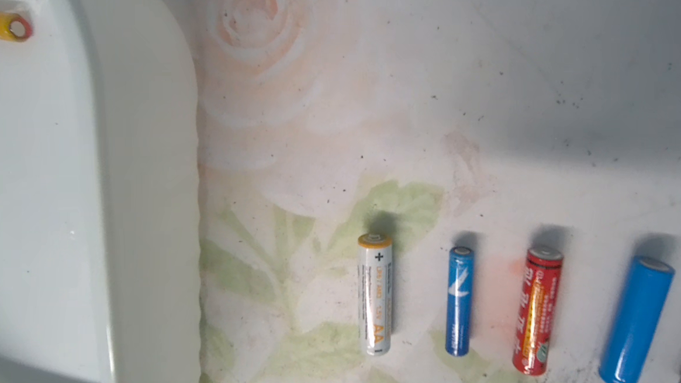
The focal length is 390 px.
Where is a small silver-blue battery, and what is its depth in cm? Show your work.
Position in the image: (460, 265)
Edges: (456, 356), (462, 246)
Size in pixels = sqrt((462 - 456)^2 + (356 - 246)^2) = 110 px
Physical size: about 4.5 cm
Depth = focal length * physical size / size in pixels = 390 * 4.5 / 110 = 16.0 cm
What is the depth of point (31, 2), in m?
0.169
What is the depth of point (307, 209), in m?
0.172
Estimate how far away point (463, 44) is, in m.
0.145
